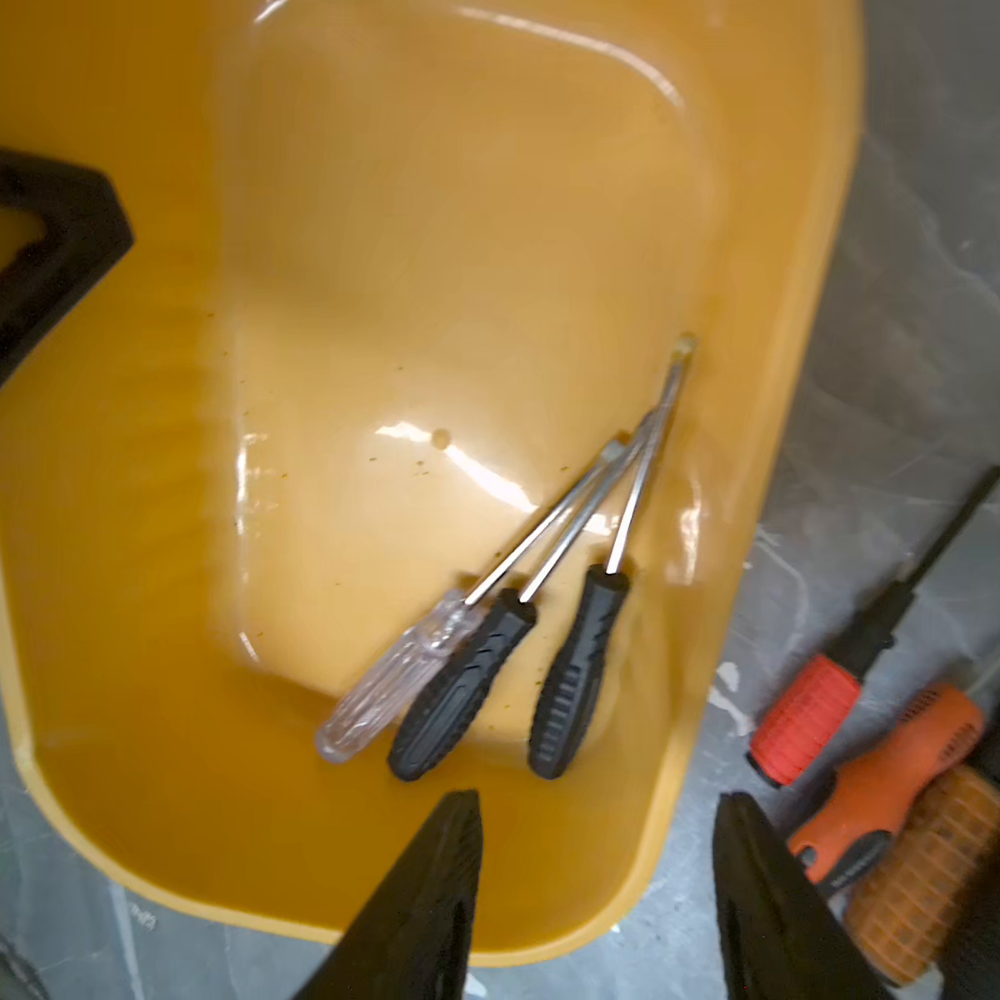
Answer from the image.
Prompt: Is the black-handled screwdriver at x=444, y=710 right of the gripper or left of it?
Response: I'd say left.

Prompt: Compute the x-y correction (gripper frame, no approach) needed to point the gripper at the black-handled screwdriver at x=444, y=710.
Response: You'd move 45 millimeters left and 52 millimeters down.

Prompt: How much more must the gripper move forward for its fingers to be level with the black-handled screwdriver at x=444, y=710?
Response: The black-handled screwdriver at x=444, y=710 is 74 millimeters ahead.

